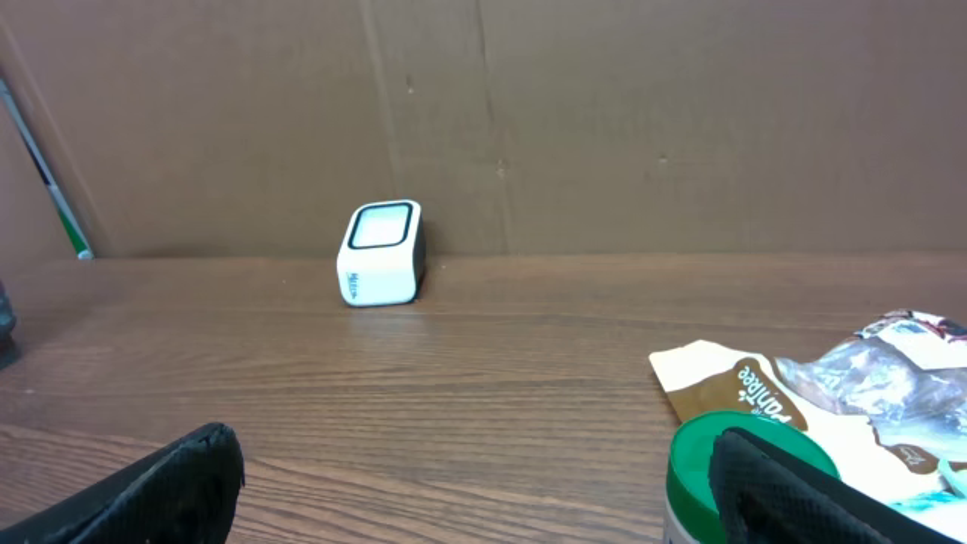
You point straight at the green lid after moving 85 millimetres right and 93 millimetres down.
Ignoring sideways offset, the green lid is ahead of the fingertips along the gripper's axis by 74 millimetres.
